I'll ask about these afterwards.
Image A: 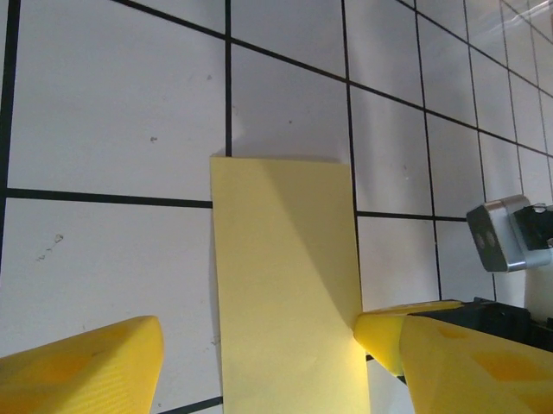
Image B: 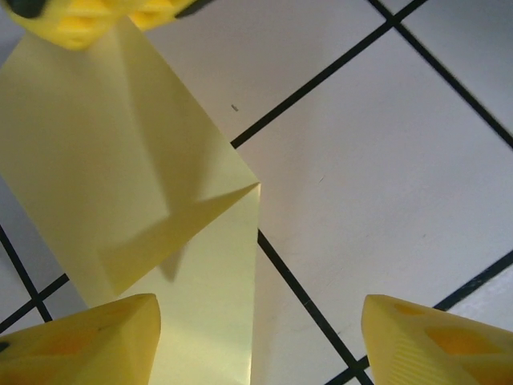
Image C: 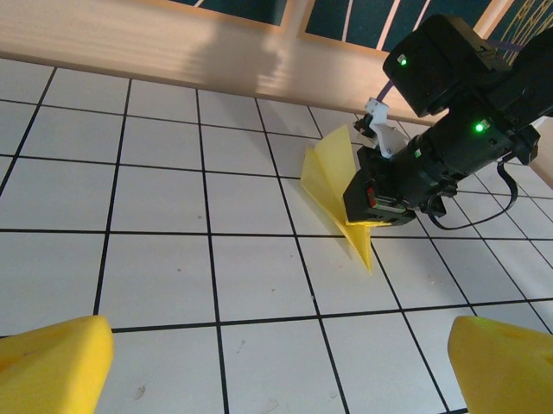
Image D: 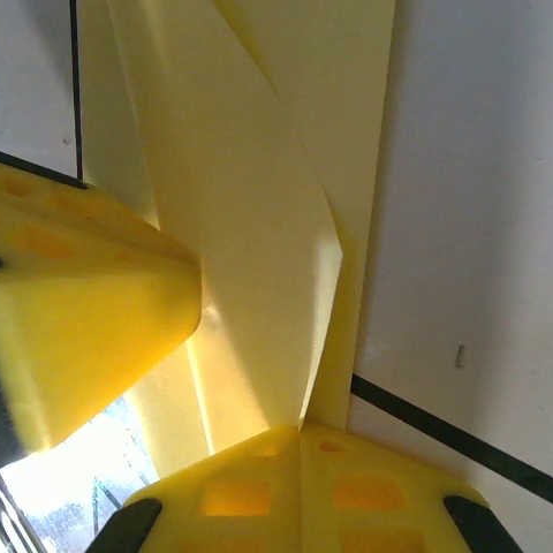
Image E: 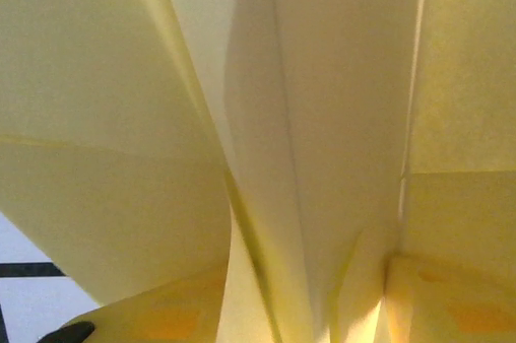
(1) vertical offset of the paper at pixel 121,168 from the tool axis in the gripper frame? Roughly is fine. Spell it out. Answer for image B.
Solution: Three centimetres up
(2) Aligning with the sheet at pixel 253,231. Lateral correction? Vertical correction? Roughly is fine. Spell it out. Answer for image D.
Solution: One centimetre left and four centimetres up
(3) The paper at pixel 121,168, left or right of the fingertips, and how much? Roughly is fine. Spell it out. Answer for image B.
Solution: Five centimetres left
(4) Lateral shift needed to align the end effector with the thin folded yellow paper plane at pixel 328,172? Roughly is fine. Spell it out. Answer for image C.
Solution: Seven centimetres right
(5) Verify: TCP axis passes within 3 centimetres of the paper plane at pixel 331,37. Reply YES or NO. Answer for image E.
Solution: NO
